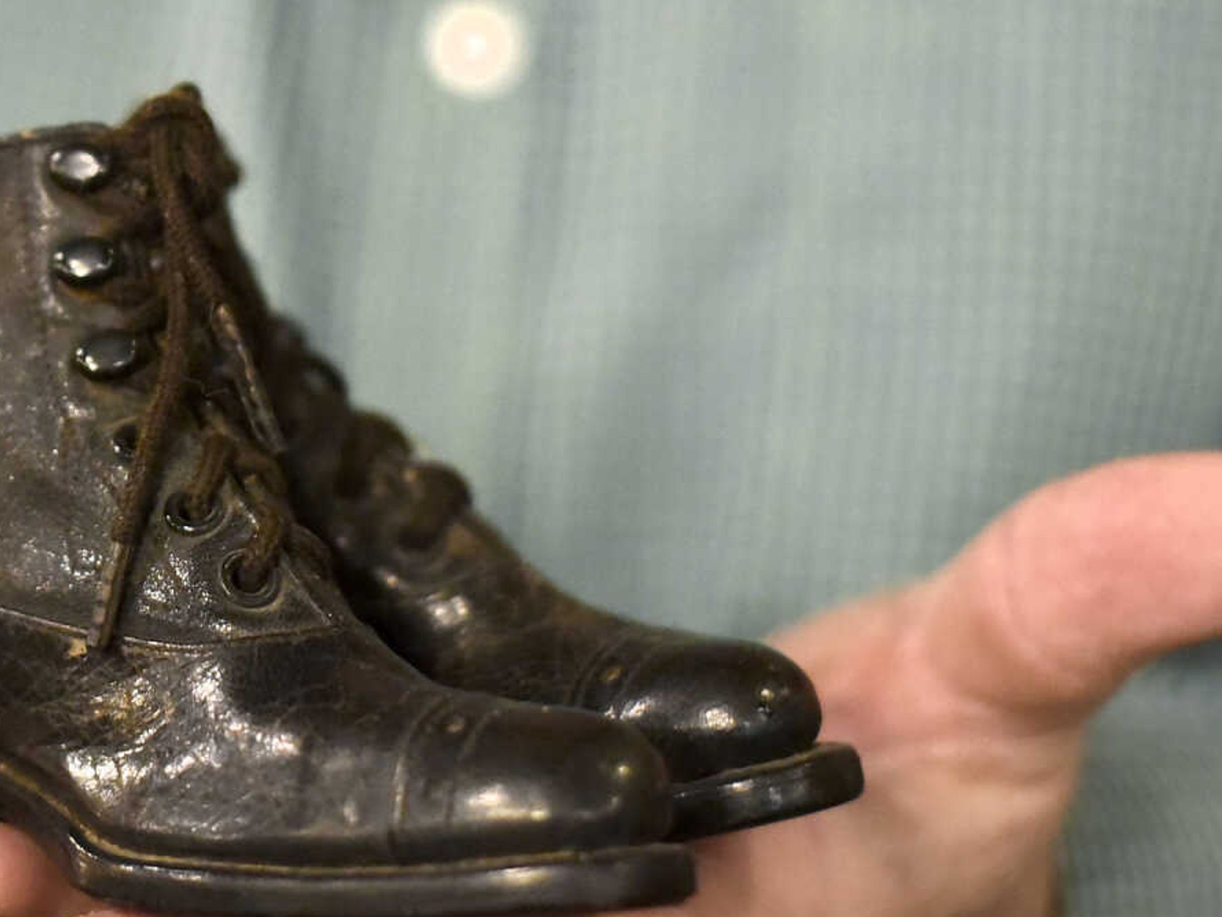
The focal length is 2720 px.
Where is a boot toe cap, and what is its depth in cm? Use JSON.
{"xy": [533, 785], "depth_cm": 24.1}
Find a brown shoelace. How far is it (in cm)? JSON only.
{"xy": [192, 357], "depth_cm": 28.3}
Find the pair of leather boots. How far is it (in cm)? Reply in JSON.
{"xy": [210, 579], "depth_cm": 26.8}
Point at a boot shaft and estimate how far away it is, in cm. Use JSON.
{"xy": [23, 388], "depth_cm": 28.1}
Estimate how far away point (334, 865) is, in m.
0.248
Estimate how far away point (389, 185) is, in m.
0.367
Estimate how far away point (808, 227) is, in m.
0.360
